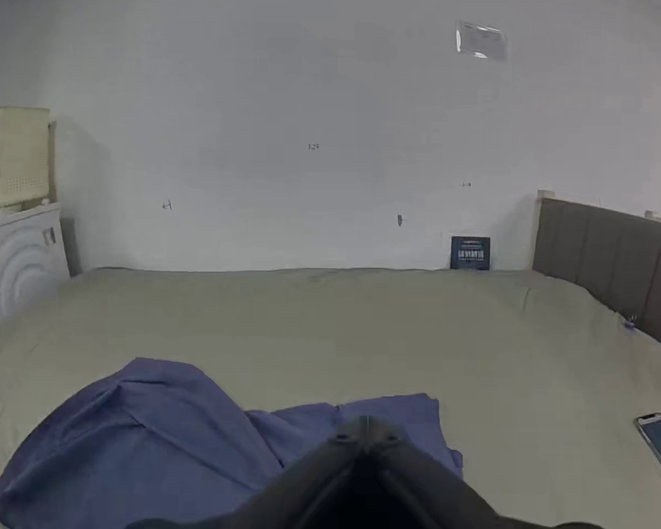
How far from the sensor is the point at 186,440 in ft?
1.16

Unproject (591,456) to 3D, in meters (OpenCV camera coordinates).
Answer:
(0.347, 0.261, 0.263)

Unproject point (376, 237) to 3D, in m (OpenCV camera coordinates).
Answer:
(0.180, -0.106, 1.207)

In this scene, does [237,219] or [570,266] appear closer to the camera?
[570,266]

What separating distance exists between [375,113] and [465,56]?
45.7cm

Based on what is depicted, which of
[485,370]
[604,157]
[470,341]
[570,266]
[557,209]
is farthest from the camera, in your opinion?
[604,157]

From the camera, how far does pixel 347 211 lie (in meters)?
1.19

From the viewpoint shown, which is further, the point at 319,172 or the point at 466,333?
the point at 319,172

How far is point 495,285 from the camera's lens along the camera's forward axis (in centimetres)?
91.5

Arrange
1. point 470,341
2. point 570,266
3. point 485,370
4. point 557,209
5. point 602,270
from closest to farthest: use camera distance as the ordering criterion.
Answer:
point 485,370
point 470,341
point 602,270
point 570,266
point 557,209

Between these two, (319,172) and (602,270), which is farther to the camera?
(319,172)

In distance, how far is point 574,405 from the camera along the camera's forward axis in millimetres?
362

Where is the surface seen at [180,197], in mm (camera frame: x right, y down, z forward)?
(-632, -282, 1206)

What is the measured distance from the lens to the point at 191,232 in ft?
4.07

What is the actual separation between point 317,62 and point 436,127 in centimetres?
52.7

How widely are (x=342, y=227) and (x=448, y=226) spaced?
42.3 centimetres

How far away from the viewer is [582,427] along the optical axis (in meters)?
0.32

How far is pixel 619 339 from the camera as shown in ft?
1.59

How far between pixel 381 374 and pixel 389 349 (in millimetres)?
83

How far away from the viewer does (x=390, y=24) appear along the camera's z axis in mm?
984

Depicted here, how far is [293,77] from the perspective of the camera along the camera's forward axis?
3.494 feet

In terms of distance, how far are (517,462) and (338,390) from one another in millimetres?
294

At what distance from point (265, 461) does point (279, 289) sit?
648mm
